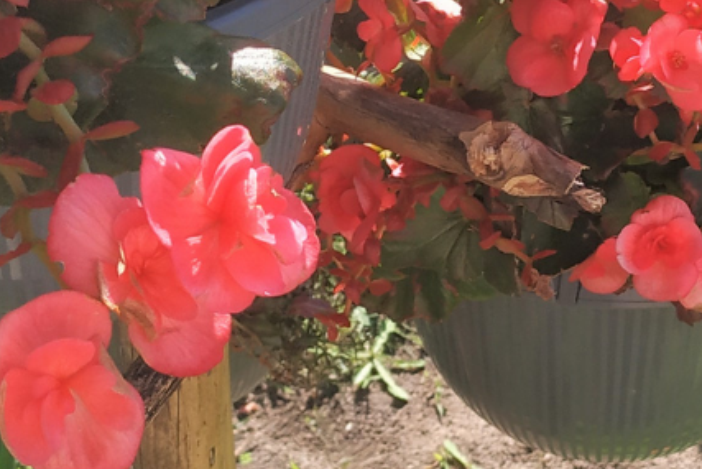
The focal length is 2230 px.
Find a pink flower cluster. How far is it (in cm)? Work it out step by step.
Position in the image: (142, 292)
Opposite edges: (12, 448), (260, 157)
Size in pixels = √((260 - 12)² + (448 - 157)²) = 382 px
True size ≈ 15.9 cm
Distance from the camera = focal length · true size / size in pixels = 2230 · 15.9 / 382 = 92.8 cm
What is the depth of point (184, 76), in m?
0.988
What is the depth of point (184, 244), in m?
0.923
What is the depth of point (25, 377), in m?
0.907
